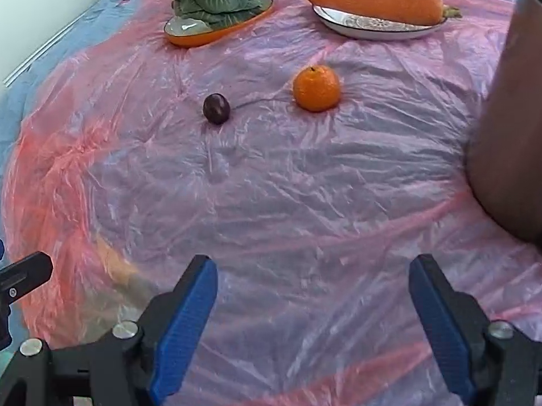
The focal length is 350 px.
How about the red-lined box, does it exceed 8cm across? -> no red-lined box visible
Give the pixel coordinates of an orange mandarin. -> <316, 88>
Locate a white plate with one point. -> <352, 29>
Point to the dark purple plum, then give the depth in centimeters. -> <216, 108>, 31.6cm
